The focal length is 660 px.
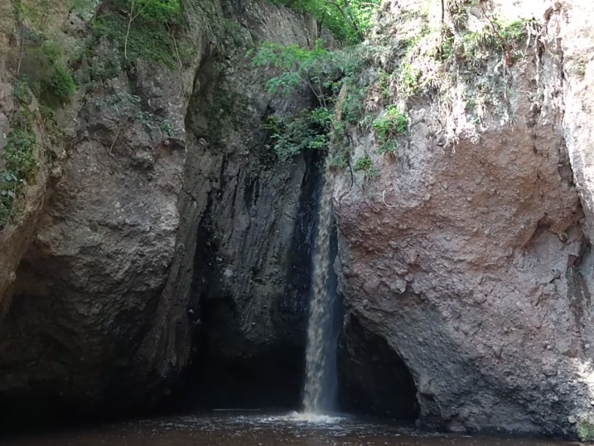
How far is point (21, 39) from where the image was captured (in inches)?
287

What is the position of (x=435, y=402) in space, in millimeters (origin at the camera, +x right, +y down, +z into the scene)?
(1804, 2339, 8639)

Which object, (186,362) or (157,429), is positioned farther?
(186,362)

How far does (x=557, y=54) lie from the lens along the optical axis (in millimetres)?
8147

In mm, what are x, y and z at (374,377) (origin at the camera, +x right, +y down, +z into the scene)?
(1214, 2409, 10323)

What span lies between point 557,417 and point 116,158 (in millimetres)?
6382

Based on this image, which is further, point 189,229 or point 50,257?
point 189,229

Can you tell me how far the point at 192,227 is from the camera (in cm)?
1061

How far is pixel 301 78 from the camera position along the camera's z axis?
11.2m

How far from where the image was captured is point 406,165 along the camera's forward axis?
28.6 ft

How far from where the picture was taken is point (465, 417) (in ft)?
27.7

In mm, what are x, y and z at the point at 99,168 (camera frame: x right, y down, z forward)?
(-2540, -696, 8457)

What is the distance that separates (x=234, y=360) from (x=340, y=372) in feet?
6.57

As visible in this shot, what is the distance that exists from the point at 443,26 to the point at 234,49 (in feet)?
14.6

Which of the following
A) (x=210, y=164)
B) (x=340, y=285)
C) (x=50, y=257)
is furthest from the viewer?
(x=210, y=164)

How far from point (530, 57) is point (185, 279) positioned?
605 centimetres

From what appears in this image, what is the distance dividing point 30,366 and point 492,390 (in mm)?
6047

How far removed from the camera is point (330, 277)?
1095 centimetres

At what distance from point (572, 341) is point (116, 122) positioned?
6371 mm

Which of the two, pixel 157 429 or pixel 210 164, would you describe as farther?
pixel 210 164

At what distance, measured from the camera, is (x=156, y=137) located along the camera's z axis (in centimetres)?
905

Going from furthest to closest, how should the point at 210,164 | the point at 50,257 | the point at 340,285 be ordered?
1. the point at 210,164
2. the point at 340,285
3. the point at 50,257

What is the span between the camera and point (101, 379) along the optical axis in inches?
369
